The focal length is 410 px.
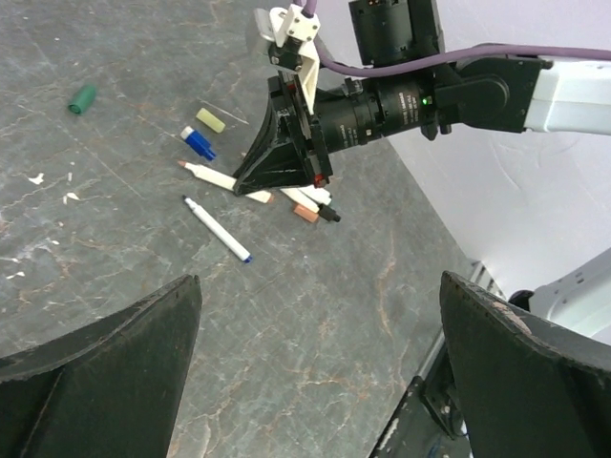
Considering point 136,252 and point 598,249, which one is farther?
point 598,249

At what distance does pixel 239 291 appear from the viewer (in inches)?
15.05

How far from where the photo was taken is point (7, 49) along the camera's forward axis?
1.127ft

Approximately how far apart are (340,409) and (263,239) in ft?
0.605

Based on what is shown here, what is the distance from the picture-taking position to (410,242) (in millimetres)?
646

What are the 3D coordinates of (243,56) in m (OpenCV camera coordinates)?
(-0.085, -0.239, 0.576)

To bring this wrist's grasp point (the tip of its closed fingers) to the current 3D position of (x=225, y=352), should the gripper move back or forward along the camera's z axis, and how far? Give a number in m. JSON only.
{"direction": "forward", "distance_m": 0.195}

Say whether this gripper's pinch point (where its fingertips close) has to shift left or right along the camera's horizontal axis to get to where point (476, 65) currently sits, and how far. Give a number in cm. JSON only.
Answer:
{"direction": "right", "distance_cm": 13.5}

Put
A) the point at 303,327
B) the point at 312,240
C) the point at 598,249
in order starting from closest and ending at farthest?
the point at 303,327 < the point at 312,240 < the point at 598,249

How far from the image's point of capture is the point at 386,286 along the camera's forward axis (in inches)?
21.33

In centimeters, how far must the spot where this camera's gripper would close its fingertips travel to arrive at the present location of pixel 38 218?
24.5

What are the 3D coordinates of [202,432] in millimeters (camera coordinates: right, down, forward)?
(-74, 148, 301)

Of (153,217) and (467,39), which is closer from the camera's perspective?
(153,217)

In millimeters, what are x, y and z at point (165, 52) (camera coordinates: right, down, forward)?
(-156, -198, 469)

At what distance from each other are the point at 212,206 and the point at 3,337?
0.659 ft

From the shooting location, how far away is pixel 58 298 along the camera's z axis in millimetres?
282

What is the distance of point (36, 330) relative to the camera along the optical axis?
0.869 feet

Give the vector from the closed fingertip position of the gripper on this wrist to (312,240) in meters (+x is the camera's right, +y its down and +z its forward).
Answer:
(0.004, -0.005, 0.336)

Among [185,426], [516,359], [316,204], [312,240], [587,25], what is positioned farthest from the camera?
[587,25]

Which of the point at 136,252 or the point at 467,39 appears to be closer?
the point at 136,252

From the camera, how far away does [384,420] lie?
1.398ft

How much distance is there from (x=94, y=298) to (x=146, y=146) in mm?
157

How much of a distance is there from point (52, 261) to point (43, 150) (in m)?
0.093

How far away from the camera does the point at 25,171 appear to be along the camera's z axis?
0.307 m

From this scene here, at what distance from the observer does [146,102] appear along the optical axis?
1.366 feet

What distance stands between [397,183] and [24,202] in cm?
55.4

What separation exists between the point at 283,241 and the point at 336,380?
0.505 ft
